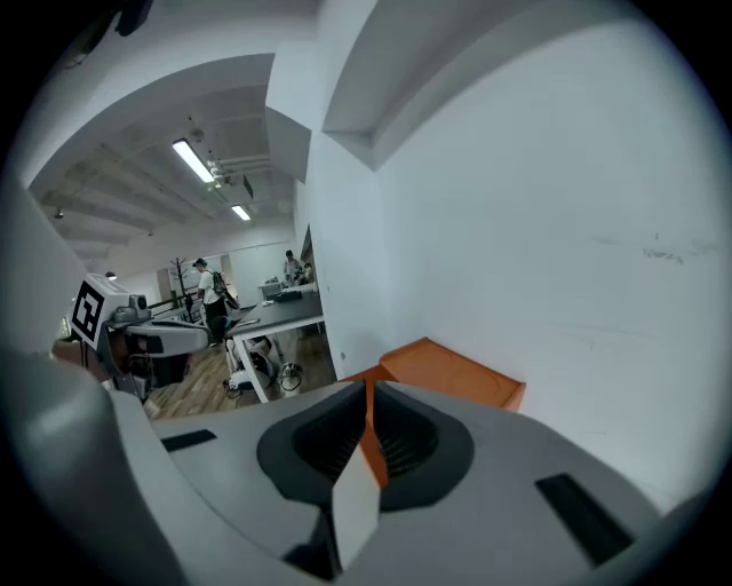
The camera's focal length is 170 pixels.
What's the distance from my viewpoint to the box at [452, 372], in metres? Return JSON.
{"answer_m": 0.29}
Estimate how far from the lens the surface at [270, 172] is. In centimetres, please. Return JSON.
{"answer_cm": 297}
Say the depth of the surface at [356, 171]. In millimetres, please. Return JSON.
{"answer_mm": 492}
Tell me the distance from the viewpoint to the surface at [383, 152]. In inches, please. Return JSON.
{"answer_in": 17}
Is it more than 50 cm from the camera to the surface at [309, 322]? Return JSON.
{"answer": true}
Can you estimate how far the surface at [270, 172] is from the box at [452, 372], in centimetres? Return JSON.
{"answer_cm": 452}
